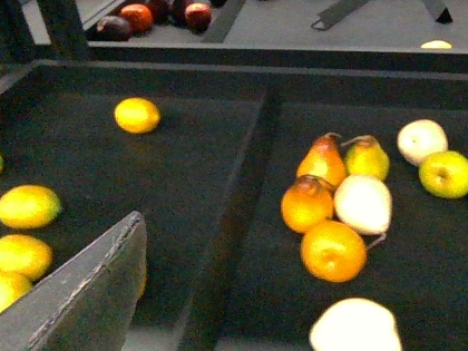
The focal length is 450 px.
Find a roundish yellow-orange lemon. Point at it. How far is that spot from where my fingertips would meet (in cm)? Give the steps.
Where the fingertips would meet: pixel (326, 232), depth ≈ 10.0 cm
Roundish yellow-orange lemon: pixel (138, 115), depth ≈ 85.7 cm
Forward = object depth - fingertip depth = 85.7 - 10.0 = 75.7 cm
Right of the fingertips ≈ -30.3 cm
Down from the fingertips ≈ -5.6 cm
Distance = √(forward² + right² + down²) = √(75.7² + (-30.3)² + (-5.6)²) = 81.7 cm
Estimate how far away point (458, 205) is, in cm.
67.4
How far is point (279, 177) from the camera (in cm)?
75.0
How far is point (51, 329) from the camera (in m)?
0.067
